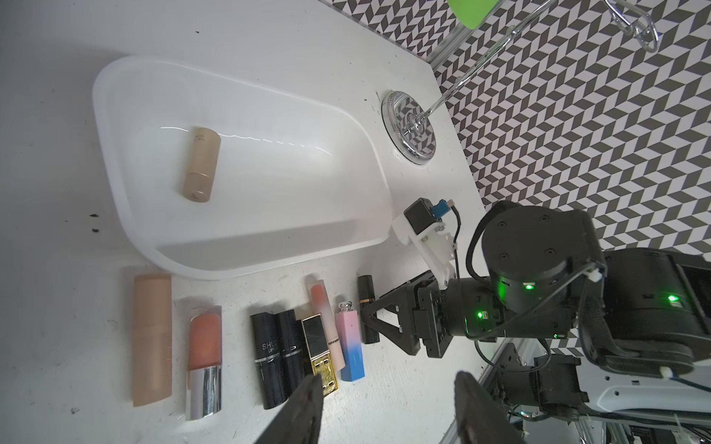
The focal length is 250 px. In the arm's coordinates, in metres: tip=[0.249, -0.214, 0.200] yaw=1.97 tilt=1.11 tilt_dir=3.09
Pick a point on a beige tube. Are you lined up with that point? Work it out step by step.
Beige tube: at (152, 289)
Where the gripper would land if lowered straight down: (238, 376)
Gap right in the image ≈ -0.078 m
Gap up in the image ≈ 0.055 m
Image right, in the arm's axes = (cos(yaw), sin(yaw)) = (cos(1.97), sin(1.97)) = (-0.389, 0.921)
Image up, in the arm's axes = (-sin(yaw), cos(yaw)) = (-0.921, -0.389)
Move = gap right × image right + gap up × image up = -0.078 × (-0.389, 0.921) + 0.055 × (-0.921, -0.389) = (-0.020, -0.093) m
New position = tip + move = (0.249, -0.214) + (-0.020, -0.093) = (0.229, -0.307) m
Distance to move = √((-0.020)² + (-0.093)²) = 0.095 m
Lined up (within 0.02 m)? 0.095 ≥ 0.02, so no
